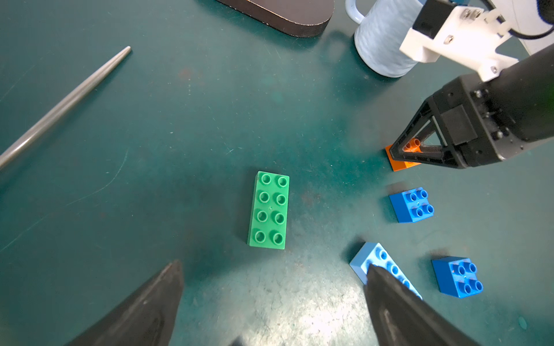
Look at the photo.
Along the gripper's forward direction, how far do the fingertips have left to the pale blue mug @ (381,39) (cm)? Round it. 24
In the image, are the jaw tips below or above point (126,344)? above
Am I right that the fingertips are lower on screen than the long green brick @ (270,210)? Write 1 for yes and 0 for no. 1
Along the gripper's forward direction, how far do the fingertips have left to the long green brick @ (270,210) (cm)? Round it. 8
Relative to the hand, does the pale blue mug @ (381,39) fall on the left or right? right
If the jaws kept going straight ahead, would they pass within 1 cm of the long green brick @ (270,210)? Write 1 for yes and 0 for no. 0
